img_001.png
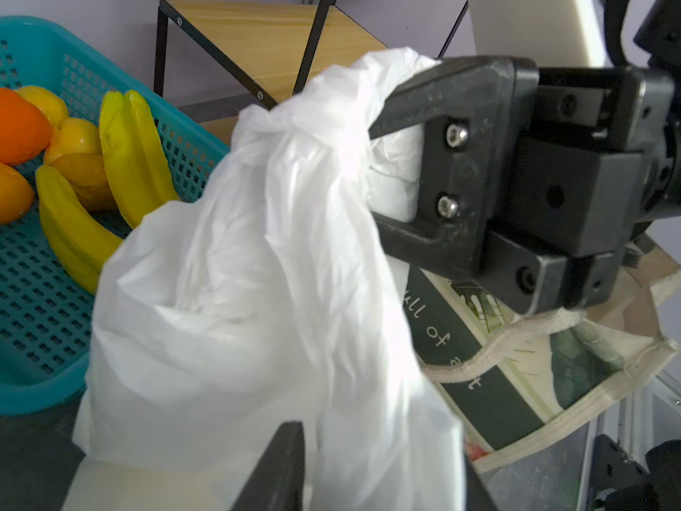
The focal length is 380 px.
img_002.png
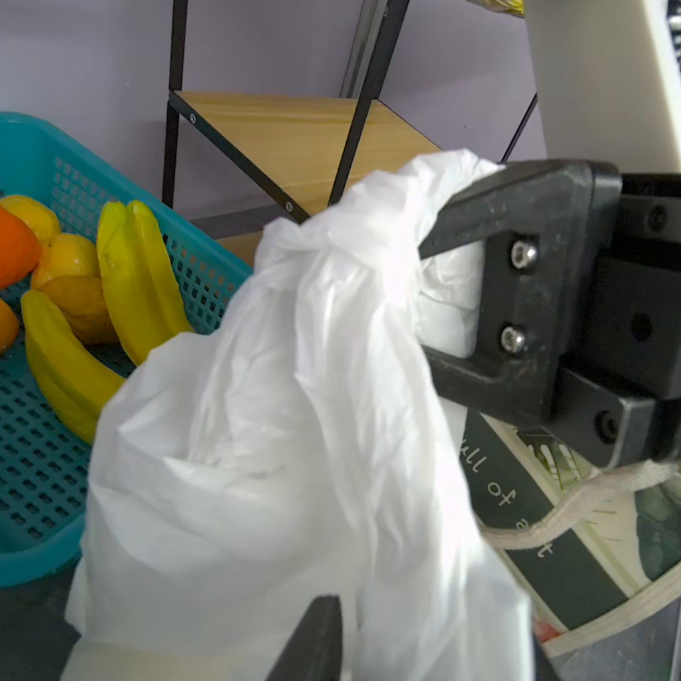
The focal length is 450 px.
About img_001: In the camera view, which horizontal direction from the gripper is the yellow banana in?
left
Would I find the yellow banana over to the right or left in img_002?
left
